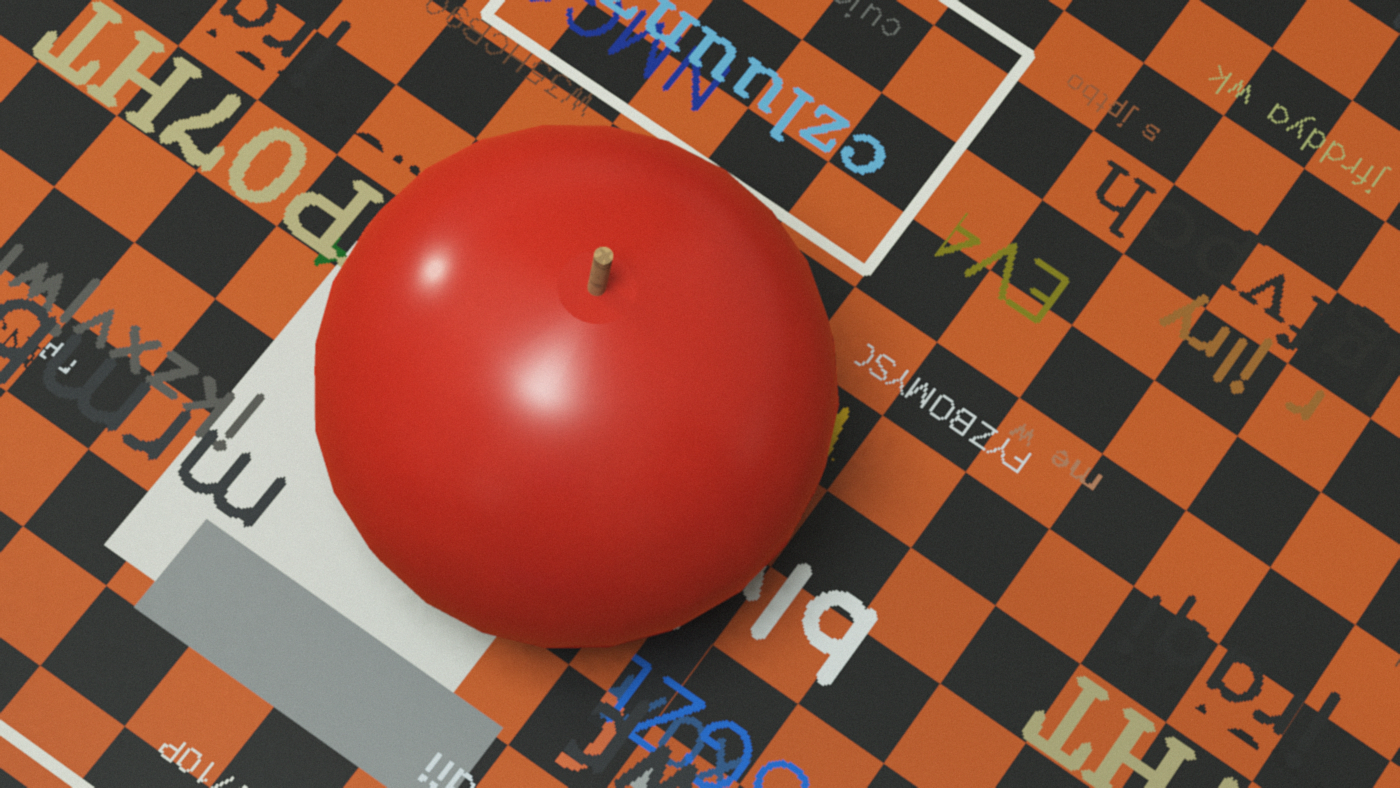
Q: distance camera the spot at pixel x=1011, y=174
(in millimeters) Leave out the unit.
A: 584
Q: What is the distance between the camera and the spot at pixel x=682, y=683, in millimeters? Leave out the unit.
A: 546
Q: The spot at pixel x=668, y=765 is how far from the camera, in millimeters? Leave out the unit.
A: 541
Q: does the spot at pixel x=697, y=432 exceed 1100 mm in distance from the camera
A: No
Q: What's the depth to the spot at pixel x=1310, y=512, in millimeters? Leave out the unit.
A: 567
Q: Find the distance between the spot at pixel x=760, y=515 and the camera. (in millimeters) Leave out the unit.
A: 506
